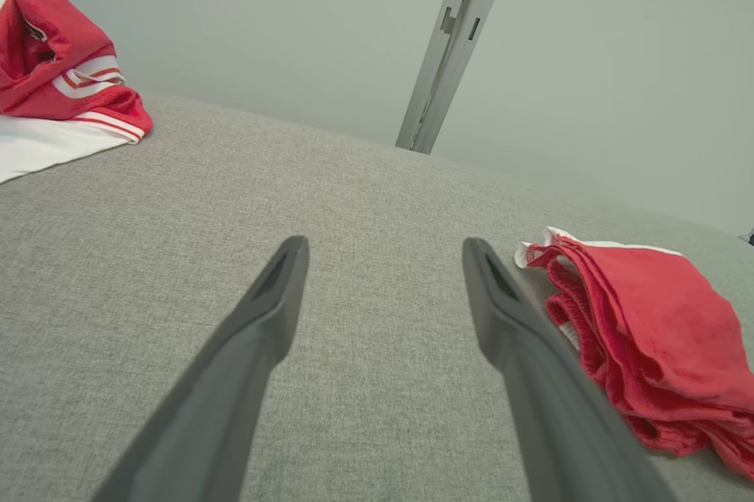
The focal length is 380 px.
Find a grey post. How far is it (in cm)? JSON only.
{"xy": [449, 52], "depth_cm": 67.1}
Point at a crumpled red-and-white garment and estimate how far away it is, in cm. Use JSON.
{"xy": [20, 60], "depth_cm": 25.3}
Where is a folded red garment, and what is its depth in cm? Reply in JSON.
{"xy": [665, 351], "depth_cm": 19.7}
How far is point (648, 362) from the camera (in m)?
0.190
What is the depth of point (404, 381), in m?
0.197
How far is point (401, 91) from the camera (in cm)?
69.4
